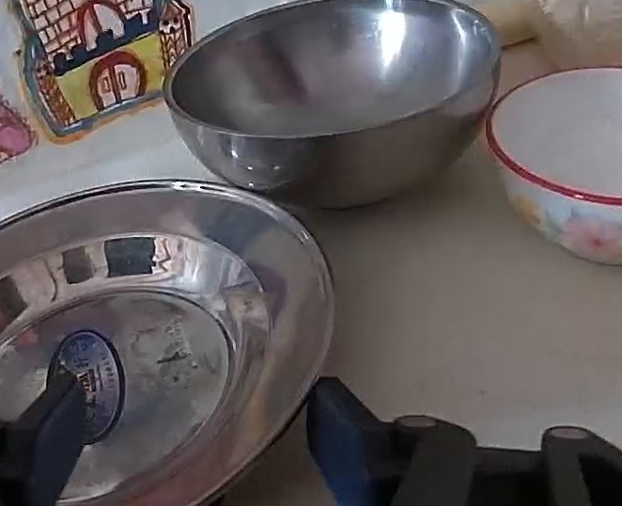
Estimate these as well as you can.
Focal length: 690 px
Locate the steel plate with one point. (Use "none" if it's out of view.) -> (111, 323)
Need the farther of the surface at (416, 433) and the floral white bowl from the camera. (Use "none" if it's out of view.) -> the floral white bowl
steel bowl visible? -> yes
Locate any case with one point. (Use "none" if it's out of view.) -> none
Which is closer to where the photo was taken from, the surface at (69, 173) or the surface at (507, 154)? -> the surface at (507, 154)
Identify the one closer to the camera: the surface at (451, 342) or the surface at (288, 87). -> the surface at (451, 342)
